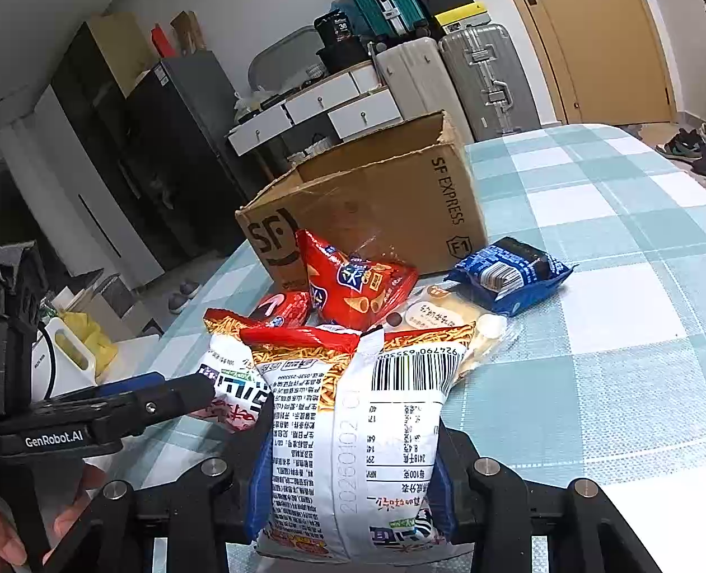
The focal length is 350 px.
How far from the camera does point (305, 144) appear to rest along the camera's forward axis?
7.285ft

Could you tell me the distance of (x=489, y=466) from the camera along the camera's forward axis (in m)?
0.073

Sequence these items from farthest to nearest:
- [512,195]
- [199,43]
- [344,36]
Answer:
1. [199,43]
2. [344,36]
3. [512,195]

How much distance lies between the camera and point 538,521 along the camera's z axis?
0.059m

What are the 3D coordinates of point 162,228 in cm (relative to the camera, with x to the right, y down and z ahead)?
(-172.1, -56.1, 275.8)

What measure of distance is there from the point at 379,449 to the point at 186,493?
0.055m

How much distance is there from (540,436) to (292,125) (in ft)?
7.368

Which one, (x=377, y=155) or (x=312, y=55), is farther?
(x=312, y=55)

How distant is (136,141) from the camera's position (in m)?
2.215

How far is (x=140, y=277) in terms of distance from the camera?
3242mm

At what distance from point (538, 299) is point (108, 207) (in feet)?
12.025

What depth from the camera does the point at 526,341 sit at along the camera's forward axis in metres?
0.198

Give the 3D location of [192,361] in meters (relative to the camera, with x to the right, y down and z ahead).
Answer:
(-0.194, 0.087, 0.376)

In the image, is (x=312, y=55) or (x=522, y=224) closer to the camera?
(x=522, y=224)

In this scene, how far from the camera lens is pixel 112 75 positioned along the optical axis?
181.5cm

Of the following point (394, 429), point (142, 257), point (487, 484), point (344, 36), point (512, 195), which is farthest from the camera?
point (142, 257)

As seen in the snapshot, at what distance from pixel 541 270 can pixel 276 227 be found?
9.02 inches

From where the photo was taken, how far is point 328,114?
2.070 meters

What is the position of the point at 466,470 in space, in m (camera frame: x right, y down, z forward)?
(0.029, 0.046, 0.075)

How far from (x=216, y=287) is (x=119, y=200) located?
3.002 meters

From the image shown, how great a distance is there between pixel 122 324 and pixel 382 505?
5.427 ft

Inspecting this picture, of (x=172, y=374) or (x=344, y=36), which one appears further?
(x=344, y=36)

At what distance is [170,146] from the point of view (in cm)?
218.7
